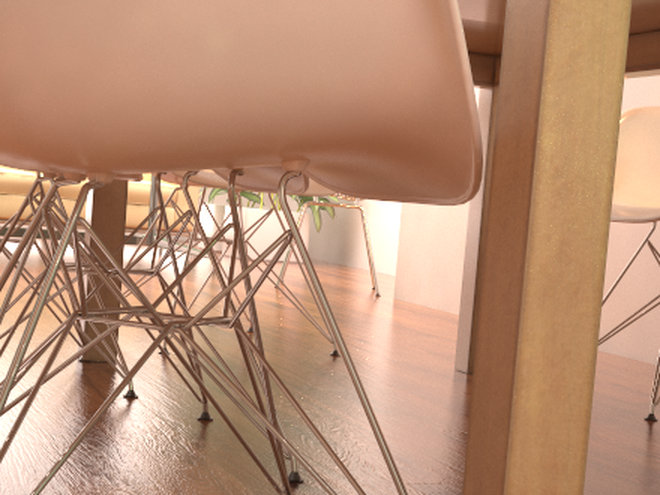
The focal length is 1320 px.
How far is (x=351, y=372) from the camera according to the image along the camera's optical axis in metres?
1.24

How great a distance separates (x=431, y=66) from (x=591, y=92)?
139mm

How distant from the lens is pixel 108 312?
4.36 feet

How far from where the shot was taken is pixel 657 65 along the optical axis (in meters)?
2.59

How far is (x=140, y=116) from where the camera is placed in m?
1.12

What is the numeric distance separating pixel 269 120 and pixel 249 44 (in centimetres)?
8

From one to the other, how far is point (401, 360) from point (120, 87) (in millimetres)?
2411

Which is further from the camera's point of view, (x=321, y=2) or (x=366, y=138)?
(x=366, y=138)

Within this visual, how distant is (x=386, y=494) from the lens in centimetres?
183

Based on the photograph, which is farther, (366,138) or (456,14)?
(366,138)

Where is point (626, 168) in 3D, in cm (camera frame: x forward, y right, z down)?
(323, 72, -19)

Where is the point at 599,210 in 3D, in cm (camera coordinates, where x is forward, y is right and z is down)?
(108, 22, -3)

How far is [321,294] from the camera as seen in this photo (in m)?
1.25

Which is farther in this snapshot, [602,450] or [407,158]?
[602,450]

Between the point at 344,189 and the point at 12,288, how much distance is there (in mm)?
527

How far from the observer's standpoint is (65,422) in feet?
7.20

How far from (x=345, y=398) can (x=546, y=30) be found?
1.73m

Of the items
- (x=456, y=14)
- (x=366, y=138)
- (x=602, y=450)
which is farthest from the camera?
(x=602, y=450)

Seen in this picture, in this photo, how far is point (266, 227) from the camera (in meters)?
7.97

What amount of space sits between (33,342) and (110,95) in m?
2.21

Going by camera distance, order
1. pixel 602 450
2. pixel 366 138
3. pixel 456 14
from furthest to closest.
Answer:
pixel 602 450
pixel 366 138
pixel 456 14

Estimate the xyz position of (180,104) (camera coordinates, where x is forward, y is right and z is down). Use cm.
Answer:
(112, -12, -12)

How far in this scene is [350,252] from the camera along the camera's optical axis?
826cm
